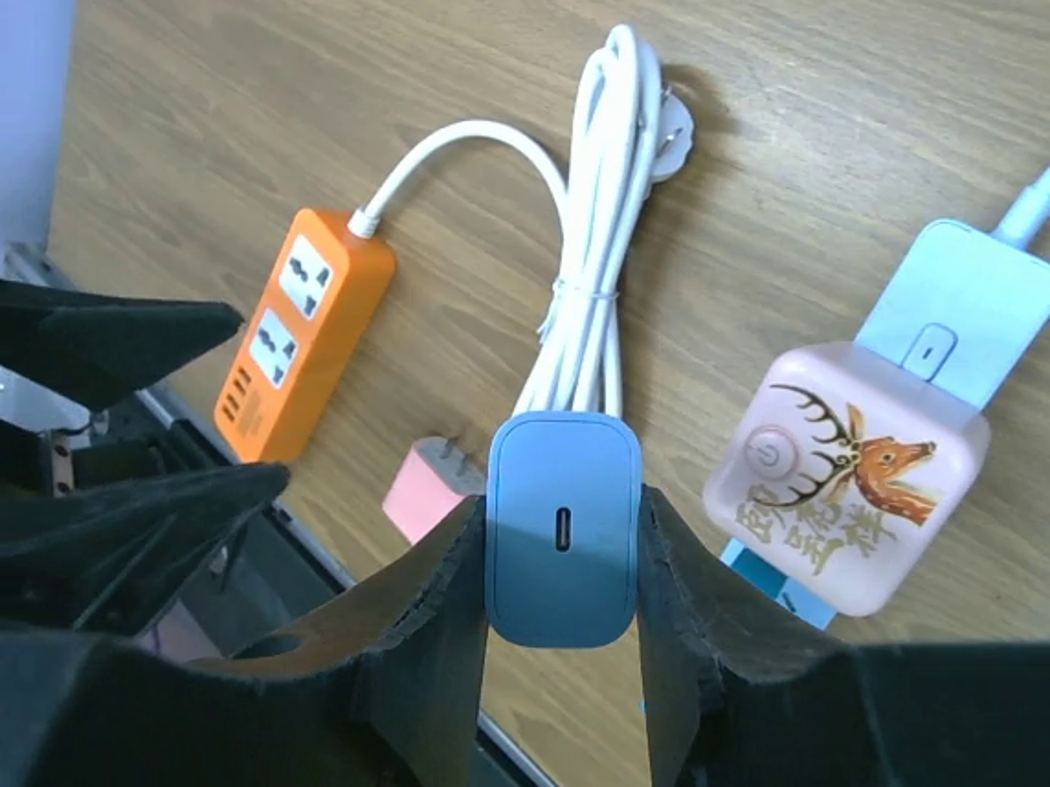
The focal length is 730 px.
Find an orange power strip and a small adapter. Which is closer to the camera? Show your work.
Orange power strip: at (333, 274), depth: about 36.3 cm
Small adapter: at (564, 470), depth: about 13.1 cm
Compare the depths: 13.1 < 36.3
Closer: small adapter
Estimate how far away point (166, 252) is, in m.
0.504
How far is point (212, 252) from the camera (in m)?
0.473
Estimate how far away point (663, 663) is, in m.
0.096
